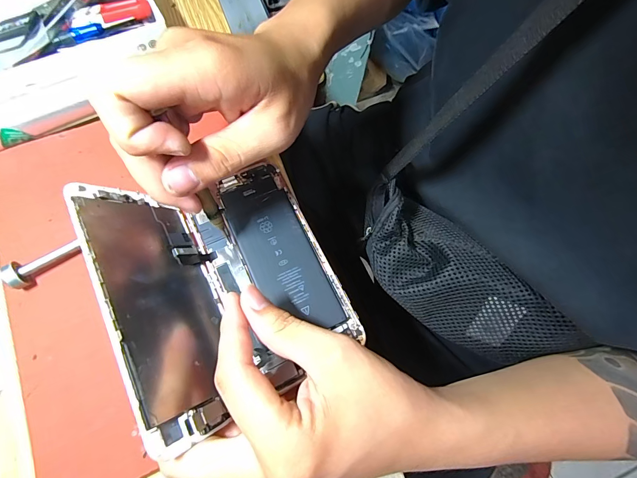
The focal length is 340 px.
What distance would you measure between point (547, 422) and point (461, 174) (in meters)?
0.213

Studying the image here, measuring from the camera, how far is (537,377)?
23.3 cm

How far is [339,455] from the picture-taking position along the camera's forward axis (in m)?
0.150

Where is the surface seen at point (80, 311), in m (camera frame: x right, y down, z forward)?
(-0.157, 0.048, 0.225)

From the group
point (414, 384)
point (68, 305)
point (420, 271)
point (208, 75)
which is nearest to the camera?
point (208, 75)

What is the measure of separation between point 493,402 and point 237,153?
204 mm

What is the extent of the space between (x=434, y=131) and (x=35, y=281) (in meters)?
0.296

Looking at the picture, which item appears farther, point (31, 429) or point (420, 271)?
point (420, 271)

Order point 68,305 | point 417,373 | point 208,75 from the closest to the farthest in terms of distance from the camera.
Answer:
point 208,75 < point 68,305 < point 417,373

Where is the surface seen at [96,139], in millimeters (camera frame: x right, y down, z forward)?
(-174, -78, 267)

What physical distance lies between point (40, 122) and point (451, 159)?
351 millimetres

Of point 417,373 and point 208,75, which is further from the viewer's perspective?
point 417,373

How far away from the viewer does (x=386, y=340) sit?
38.6cm

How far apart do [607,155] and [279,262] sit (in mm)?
222

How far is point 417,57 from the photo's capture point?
889mm

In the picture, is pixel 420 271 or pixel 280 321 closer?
pixel 280 321

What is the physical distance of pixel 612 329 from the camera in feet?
0.738

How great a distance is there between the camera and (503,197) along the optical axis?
30.2 cm

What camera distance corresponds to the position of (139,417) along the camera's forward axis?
15.0cm

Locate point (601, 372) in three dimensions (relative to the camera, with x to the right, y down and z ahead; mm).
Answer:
(204, 96, 245)

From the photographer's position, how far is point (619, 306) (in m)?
0.222

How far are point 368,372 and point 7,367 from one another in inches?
8.86

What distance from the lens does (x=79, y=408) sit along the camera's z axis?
205 mm
